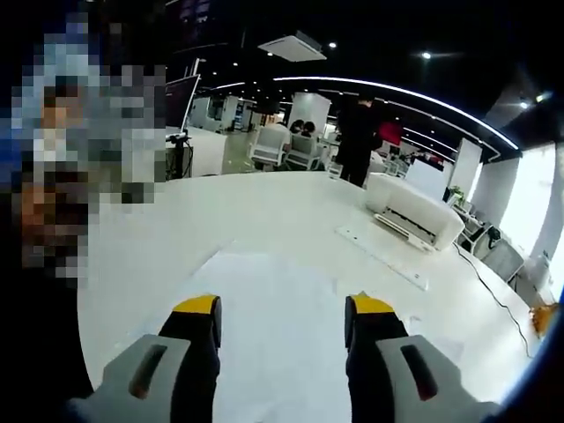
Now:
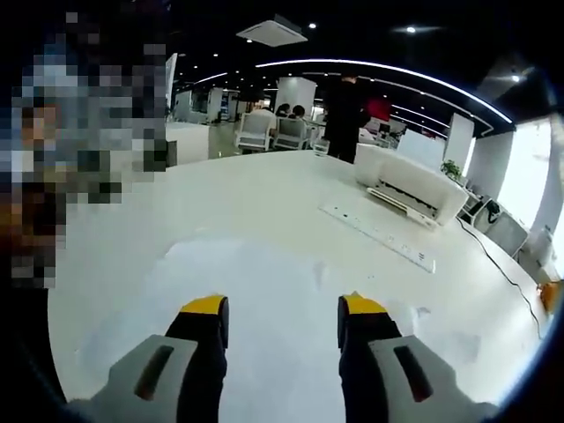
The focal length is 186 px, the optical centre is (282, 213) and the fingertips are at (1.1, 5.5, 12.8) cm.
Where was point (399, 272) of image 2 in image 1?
[397, 288]
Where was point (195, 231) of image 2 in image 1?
[221, 243]
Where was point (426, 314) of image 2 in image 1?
[416, 321]
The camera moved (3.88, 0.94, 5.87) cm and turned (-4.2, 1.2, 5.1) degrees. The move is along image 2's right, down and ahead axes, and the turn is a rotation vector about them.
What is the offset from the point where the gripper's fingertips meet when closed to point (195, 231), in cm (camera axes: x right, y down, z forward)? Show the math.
Match in image 1: (221, 243)
Lens distortion: too large to triangulate
Estimated depth ≈ 28.1 cm
Right of the camera ≈ -14.4 cm
Down from the camera ≈ 2.9 cm
Offset = (right, down, depth) − fingertips = (-14.4, 2.9, 28.1) − (1.1, 5.5, 12.8) = (-15.5, -2.6, 15.3) cm
Is that point where the fingertips would close? no
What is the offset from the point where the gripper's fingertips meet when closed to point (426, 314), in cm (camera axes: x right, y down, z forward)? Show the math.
Match in image 1: (416, 321)
Lens distortion: too large to triangulate
Estimated depth ≈ 17.8 cm
Right of the camera ≈ 20.8 cm
Down from the camera ≈ 14.5 cm
Offset = (right, down, depth) − fingertips = (20.8, 14.5, 17.8) − (1.1, 5.5, 12.8) = (19.7, 9.0, 5.0) cm
Is that point where the fingertips would close? no
